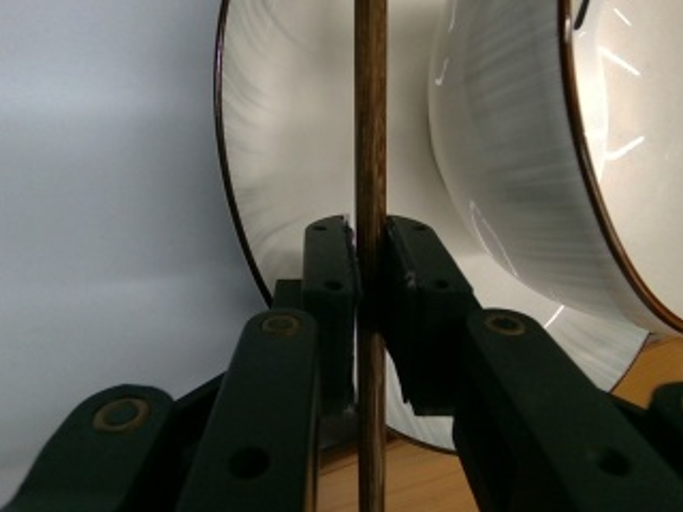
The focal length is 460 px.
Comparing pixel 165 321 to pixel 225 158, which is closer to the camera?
pixel 225 158

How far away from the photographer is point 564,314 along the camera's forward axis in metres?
0.161

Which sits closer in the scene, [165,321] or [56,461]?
[56,461]

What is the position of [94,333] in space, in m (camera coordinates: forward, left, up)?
(0.105, 0.057, -0.018)

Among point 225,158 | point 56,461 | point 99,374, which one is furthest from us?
point 99,374

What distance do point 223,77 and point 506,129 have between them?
0.179 feet

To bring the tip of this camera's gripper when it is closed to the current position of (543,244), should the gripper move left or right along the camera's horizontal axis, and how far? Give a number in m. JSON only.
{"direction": "right", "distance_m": 0.032}

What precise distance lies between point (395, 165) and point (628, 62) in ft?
0.246

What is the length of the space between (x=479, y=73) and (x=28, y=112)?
0.311ft

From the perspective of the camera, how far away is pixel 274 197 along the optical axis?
106 millimetres

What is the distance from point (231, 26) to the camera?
89 mm

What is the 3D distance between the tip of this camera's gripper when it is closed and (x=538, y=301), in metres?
0.078

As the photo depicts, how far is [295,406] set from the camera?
0.056 metres

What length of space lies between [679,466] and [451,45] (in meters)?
0.086

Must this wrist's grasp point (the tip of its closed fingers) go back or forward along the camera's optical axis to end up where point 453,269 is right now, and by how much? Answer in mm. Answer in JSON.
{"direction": "back", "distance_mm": 29}

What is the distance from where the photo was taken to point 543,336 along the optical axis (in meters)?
0.070

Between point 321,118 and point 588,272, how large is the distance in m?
0.074

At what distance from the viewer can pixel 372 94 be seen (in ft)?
0.302

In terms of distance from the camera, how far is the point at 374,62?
9.1 centimetres

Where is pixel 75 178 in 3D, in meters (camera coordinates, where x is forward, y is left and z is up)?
(0.103, 0.060, 0.018)

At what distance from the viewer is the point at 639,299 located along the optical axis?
0.283ft

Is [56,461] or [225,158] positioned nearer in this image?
[56,461]

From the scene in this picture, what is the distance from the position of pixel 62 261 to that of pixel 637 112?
0.162 meters

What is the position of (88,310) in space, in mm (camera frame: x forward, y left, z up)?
(104, 58, -12)

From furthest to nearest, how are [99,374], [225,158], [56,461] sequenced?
[99,374] → [225,158] → [56,461]

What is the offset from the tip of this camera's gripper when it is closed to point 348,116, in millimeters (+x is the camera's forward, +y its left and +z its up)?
(17, 6, 41)

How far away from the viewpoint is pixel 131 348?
0.357ft
